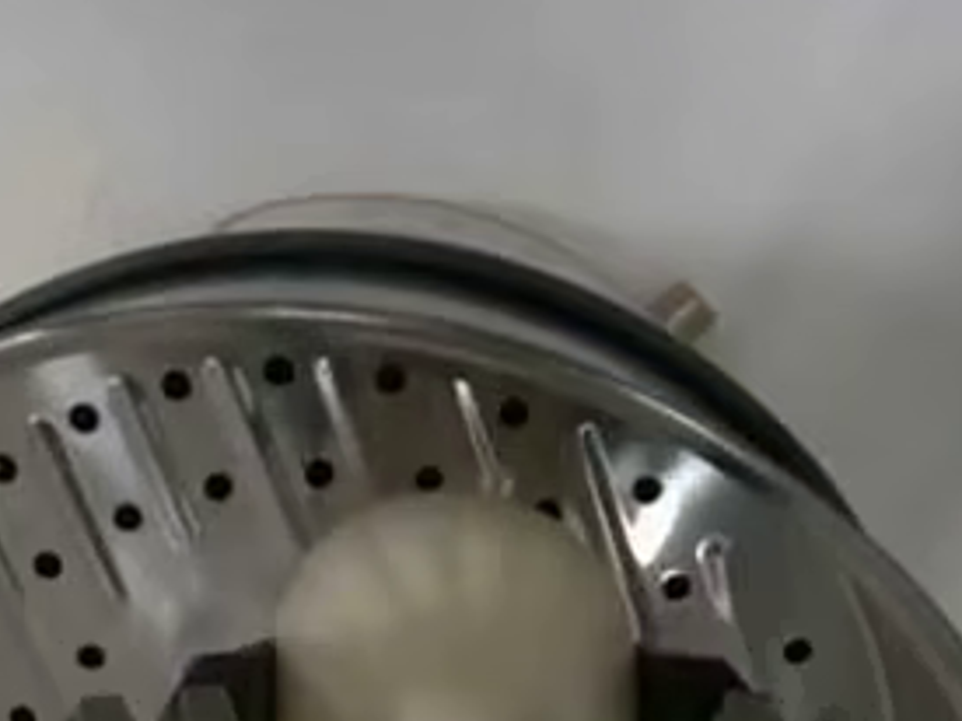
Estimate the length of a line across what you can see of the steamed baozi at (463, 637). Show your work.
Actual size ≈ 7.3 cm
Edge pixels: (274, 637), (631, 637)
Size in the image = 631 − 274 = 357 px
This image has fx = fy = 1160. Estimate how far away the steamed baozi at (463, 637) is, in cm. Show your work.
Distance from the camera = focal length × actual size / size in the image = 1160 × 7.3 / 357 = 23.7 cm
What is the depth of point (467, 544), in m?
0.237
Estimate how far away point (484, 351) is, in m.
0.182
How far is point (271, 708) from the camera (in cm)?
23.1
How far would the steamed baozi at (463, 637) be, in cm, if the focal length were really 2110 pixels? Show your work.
Distance from the camera = focal length × actual size / size in the image = 2110 × 7.3 / 357 = 43.1 cm
